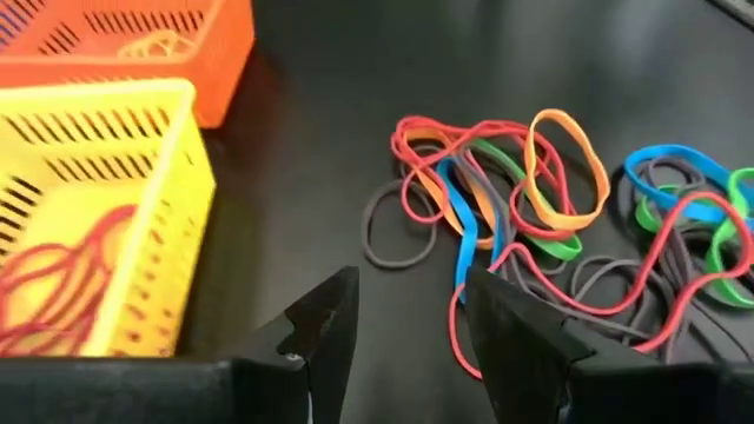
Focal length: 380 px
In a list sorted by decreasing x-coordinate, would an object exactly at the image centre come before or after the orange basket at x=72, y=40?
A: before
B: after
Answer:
A
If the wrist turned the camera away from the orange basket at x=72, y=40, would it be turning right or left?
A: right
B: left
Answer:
A
